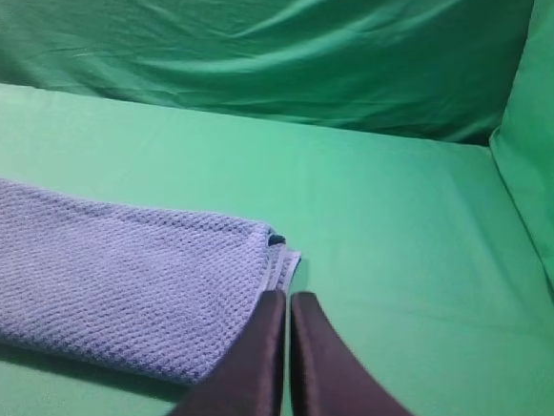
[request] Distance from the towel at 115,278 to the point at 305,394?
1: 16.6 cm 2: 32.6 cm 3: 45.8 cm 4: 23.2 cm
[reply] 3
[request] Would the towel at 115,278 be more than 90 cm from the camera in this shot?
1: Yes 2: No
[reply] 2
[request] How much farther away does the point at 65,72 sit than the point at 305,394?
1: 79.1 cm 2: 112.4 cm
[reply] 1
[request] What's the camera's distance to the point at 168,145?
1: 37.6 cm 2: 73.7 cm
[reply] 2
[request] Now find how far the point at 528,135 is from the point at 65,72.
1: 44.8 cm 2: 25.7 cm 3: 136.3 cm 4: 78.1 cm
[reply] 4
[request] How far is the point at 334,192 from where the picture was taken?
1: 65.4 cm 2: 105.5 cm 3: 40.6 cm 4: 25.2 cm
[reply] 1
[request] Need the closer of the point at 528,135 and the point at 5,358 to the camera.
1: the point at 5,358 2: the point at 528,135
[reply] 1
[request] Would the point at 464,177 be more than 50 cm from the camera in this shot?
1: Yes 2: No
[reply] 1
